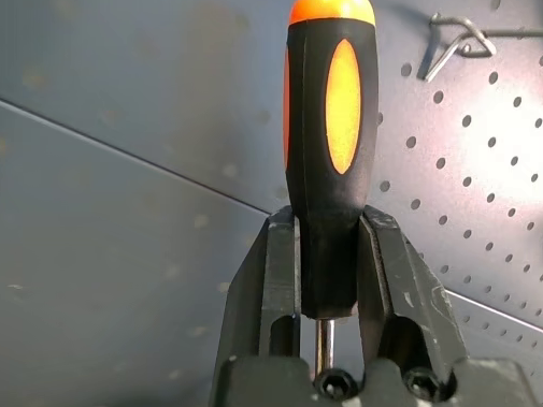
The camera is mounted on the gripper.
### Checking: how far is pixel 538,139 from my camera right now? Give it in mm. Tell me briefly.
240 millimeters, roughly.

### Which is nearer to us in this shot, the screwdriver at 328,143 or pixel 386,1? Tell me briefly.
the screwdriver at 328,143

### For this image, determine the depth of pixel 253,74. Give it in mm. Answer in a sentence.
The depth is 165 millimeters.

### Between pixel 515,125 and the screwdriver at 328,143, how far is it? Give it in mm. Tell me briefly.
Around 174 millimeters, point to point.

